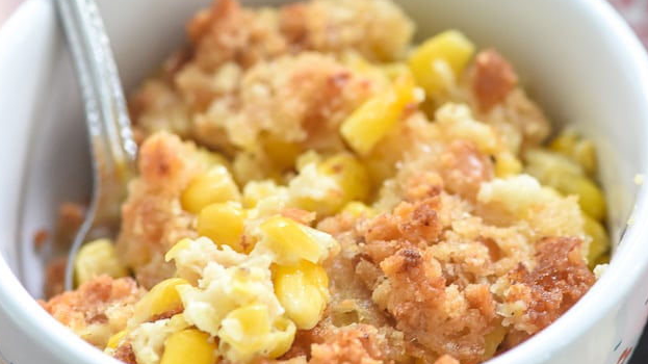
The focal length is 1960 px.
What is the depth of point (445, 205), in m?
0.29
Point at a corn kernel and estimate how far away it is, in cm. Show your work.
Location: (379, 114)
Edge pixels: (348, 146), (414, 78)
Size in pixels = sqrt((414 - 348)^2 + (146 - 78)^2) = 95 px
True size: about 1.4 cm
Distance from the camera = focal length * true size / size in pixels = 1960 * 1.4 / 95 = 28.9 cm
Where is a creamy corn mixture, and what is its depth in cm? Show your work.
Location: (336, 208)
Edge pixels: (53, 262), (597, 173)
Size in pixels = sqrt((597 - 53)^2 + (262 - 173)^2) = 551 px
True size: about 8.3 cm
Distance from the camera = focal length * true size / size in pixels = 1960 * 8.3 / 551 = 29.5 cm
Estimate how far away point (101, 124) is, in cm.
31.1
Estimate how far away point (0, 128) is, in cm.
30.2
